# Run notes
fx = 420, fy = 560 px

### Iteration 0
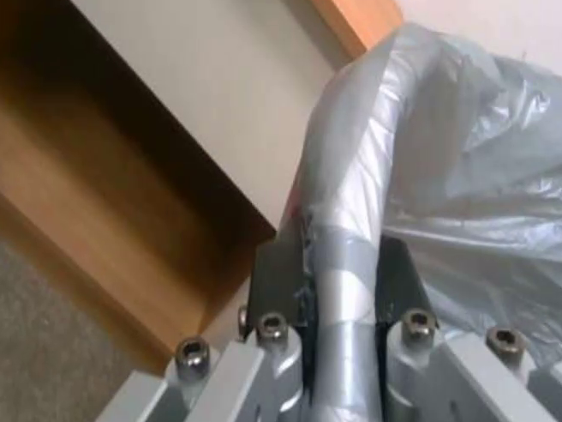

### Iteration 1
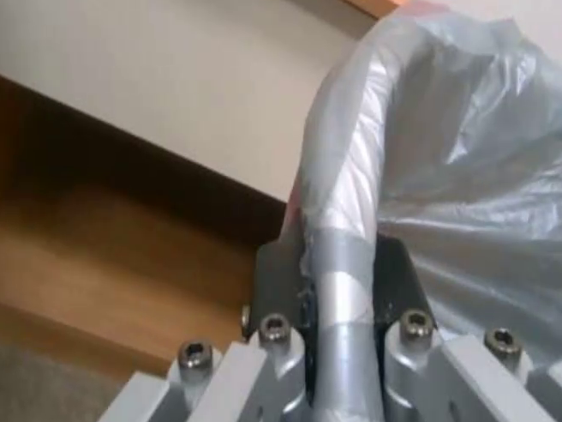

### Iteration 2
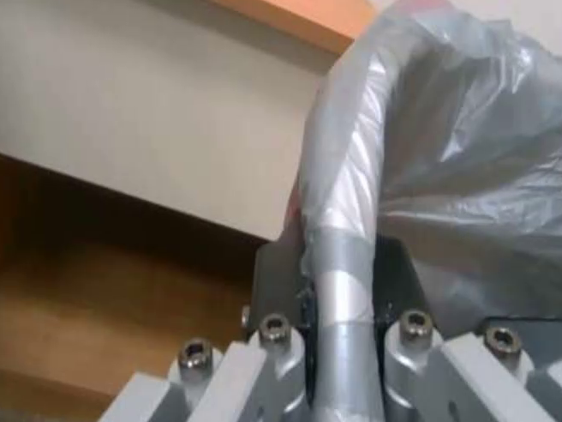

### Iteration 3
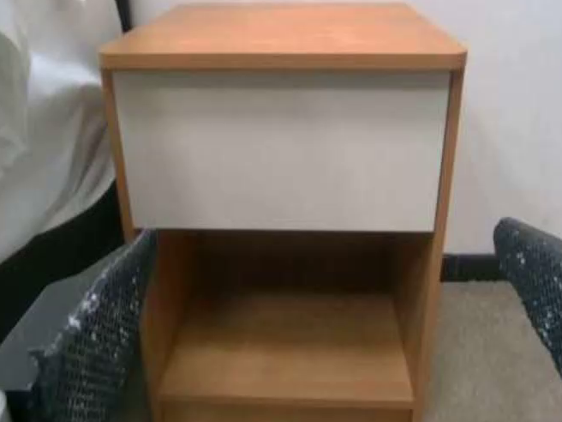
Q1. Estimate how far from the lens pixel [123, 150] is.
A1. 50.3 cm

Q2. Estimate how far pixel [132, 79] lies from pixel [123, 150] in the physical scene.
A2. 6.8 cm

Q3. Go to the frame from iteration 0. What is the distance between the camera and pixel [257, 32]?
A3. 35.7 cm

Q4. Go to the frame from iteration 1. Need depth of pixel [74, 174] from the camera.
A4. 63.6 cm

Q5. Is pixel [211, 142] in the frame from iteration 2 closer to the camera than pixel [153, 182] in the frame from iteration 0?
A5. Yep

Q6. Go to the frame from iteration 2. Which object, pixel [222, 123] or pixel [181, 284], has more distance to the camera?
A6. Pixel [181, 284]

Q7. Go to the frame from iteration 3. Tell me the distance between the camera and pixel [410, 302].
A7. 63.4 cm

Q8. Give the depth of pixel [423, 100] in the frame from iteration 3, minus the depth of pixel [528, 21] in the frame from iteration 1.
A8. -19.2 cm

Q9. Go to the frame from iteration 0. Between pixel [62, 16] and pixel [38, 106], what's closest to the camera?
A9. Pixel [38, 106]

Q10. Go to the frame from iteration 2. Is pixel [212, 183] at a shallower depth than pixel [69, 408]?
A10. Yep

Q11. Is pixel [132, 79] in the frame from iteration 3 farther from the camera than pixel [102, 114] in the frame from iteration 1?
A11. Yep

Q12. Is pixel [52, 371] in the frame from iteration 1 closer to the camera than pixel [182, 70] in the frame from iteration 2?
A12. Nope

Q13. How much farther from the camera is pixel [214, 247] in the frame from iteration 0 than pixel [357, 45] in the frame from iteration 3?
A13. 23.5 cm

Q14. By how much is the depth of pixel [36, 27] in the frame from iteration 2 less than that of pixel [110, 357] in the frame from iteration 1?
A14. 18.4 cm

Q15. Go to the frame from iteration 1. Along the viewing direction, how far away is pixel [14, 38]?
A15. 34.3 cm

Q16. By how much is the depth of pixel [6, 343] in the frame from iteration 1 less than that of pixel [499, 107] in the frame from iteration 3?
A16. 27.6 cm

